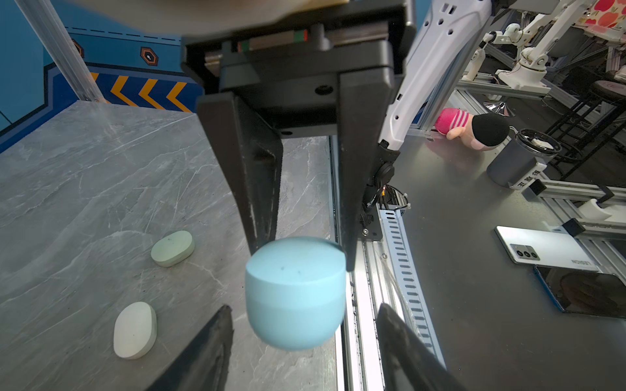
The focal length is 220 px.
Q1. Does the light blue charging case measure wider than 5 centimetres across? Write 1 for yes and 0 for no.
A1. 0

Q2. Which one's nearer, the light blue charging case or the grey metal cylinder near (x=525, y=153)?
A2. The light blue charging case.

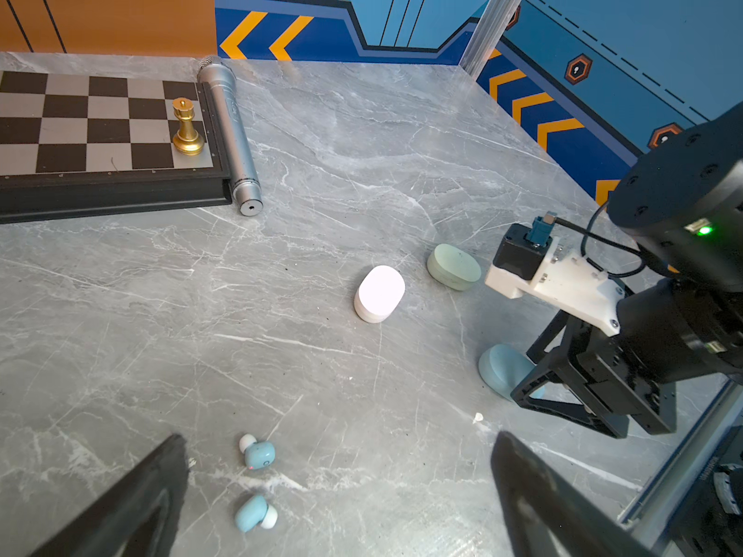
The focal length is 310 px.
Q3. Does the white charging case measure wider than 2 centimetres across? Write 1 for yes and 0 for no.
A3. 1

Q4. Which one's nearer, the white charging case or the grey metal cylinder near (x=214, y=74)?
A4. The white charging case.

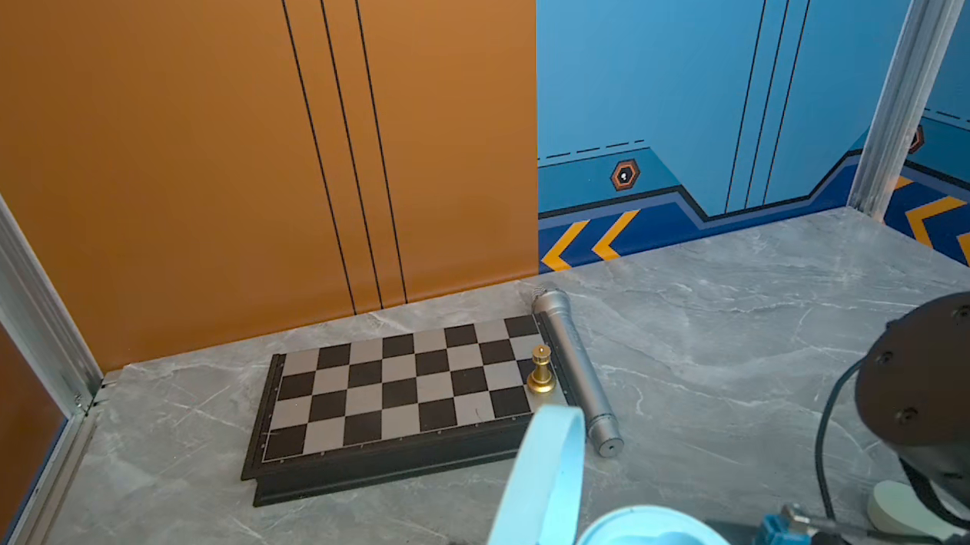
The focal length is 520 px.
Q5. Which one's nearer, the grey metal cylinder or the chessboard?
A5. The chessboard.

